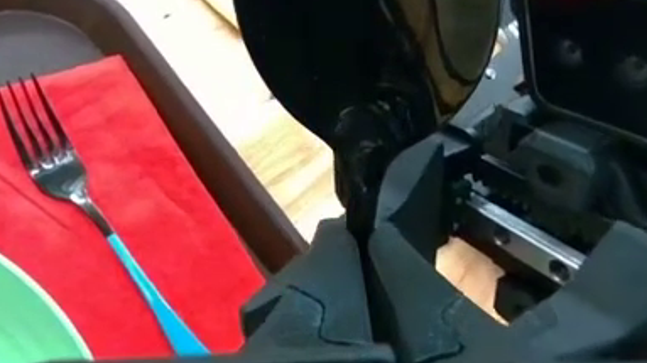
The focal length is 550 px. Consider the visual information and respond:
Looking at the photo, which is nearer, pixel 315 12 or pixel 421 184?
pixel 315 12

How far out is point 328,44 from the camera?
0.106 metres

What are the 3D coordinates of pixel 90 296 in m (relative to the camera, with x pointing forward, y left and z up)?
(0.273, 0.116, -0.057)

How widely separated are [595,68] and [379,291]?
0.342ft

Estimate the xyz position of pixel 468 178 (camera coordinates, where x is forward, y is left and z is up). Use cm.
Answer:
(18.3, -4.8, 0.1)

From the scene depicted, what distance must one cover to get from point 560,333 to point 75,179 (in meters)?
0.253

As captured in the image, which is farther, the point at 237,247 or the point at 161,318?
the point at 237,247

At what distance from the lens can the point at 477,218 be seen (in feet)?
0.572

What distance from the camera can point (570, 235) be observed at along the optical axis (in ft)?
0.525

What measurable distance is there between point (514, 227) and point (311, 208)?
0.711ft

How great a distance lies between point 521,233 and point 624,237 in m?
0.036

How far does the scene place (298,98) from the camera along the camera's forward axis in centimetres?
11.1

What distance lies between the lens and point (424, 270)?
82mm

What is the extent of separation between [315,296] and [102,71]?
0.959ft

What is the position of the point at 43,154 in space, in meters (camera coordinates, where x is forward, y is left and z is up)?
(0.286, 0.147, 0.014)

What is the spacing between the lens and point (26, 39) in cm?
32.6

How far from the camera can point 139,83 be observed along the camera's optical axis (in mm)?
337

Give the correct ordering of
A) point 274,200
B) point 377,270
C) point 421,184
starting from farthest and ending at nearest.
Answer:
point 274,200
point 421,184
point 377,270

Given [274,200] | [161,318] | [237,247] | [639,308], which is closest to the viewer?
[639,308]

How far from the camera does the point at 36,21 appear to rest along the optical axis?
33.5 cm

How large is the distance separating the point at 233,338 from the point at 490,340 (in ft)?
0.837

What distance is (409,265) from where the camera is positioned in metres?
0.085
